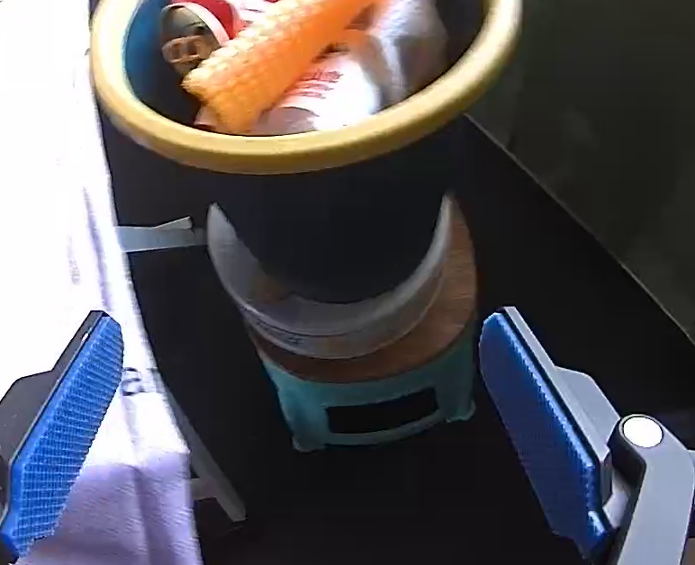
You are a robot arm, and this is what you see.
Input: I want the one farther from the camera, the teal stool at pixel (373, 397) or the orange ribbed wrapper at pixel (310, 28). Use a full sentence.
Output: Looking at the teal stool at pixel (373, 397) and the orange ribbed wrapper at pixel (310, 28), the one further back is the teal stool.
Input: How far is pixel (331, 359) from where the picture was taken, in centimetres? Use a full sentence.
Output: Pixel (331, 359) has a depth from the camera of 53.5 centimetres.
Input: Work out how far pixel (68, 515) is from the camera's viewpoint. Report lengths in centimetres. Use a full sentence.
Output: Looking through the camera, pixel (68, 515) is about 15.0 centimetres away.
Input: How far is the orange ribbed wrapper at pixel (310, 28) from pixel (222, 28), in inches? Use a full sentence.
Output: The distance of the orange ribbed wrapper at pixel (310, 28) from pixel (222, 28) is about 2.0 inches.
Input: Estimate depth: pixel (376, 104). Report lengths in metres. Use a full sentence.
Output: Measured from the camera, pixel (376, 104) is 0.290 metres away.
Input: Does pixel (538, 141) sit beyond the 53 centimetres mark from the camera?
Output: yes
